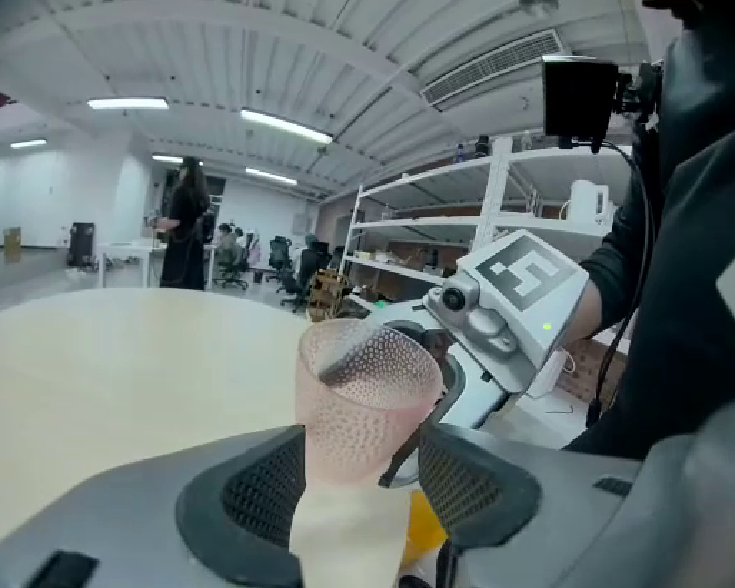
Query: Which one's further back, pixel (405, 168) or pixel (454, 271)?
Result: pixel (405, 168)
Query: Which of pixel (192, 316) and pixel (411, 235) is the camera farther from?
Result: pixel (411, 235)
Query: Quick check: how far is pixel (192, 316) from pixel (405, 168)?
Result: 3.53 m
Query: What depth would a depth sensor at the camera report for pixel (372, 199)?
Result: 2.92 m
Query: Along the viewing direction, how far away is pixel (175, 351)?
Result: 0.33 m
